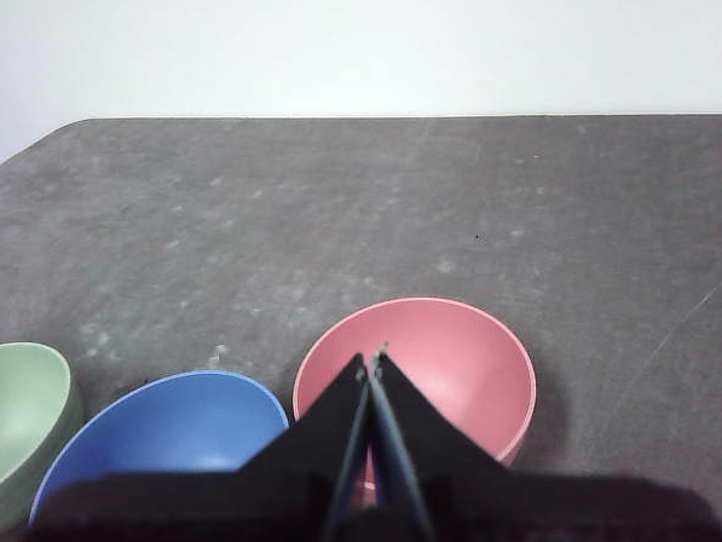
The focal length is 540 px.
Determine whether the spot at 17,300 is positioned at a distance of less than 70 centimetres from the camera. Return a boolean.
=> true
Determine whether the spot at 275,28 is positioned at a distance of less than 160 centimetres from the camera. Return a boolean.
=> true
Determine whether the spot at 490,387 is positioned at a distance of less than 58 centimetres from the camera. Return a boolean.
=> true
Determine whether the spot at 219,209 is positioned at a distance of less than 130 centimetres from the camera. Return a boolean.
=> true
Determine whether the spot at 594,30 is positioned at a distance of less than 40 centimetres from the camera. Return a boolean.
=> false
